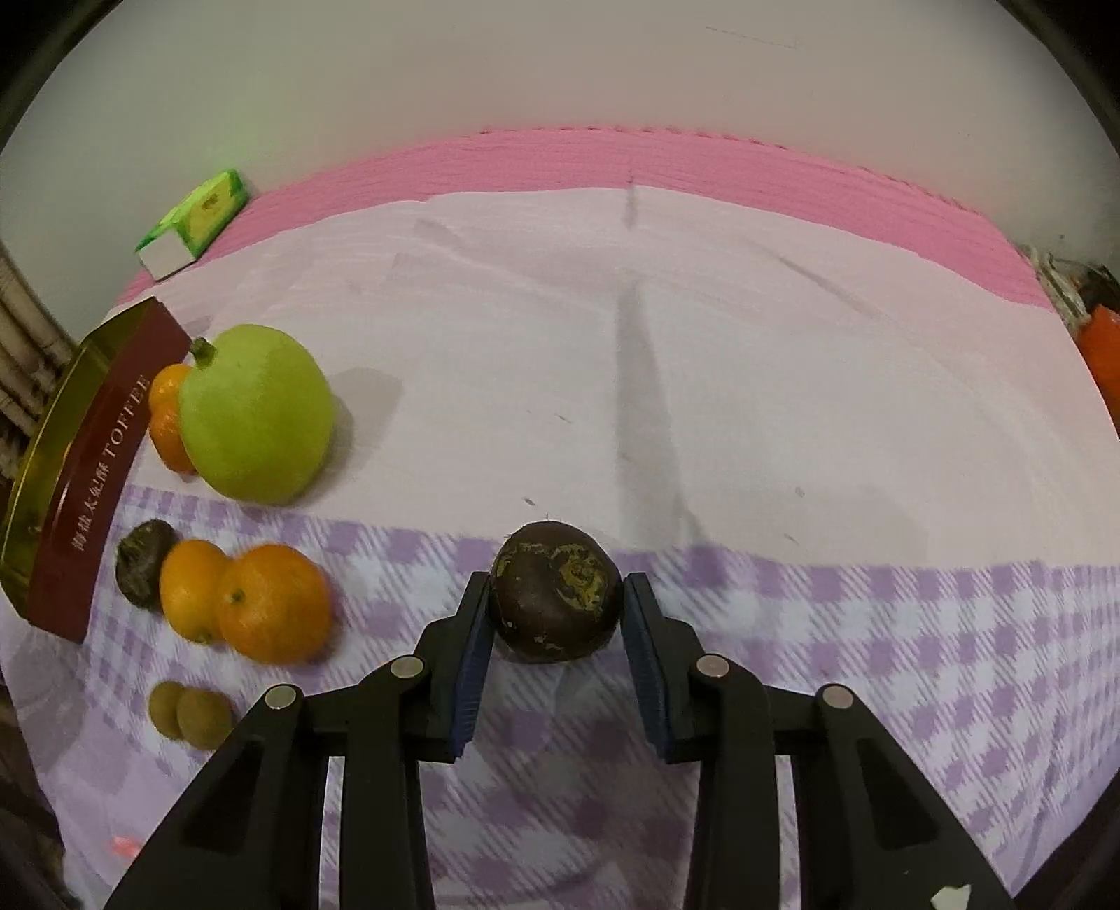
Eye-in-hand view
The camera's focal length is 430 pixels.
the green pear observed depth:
11.3 centimetres
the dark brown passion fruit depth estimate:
10.1 centimetres
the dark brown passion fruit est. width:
3.4 centimetres
